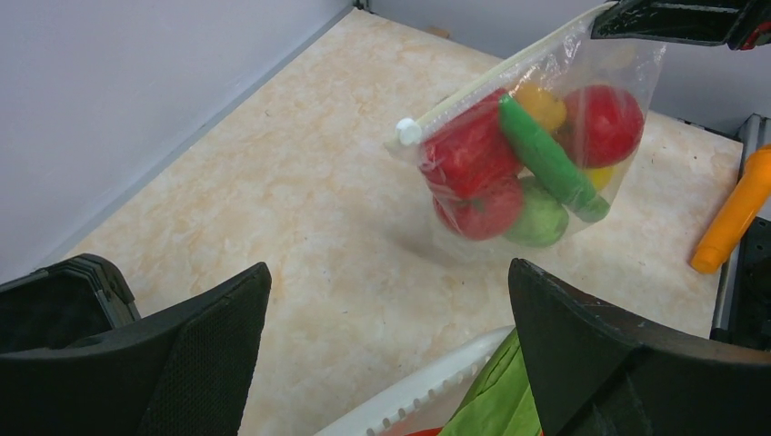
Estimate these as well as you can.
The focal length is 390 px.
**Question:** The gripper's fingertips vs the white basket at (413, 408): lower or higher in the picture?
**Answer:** higher

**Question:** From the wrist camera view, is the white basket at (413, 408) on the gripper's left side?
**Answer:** no

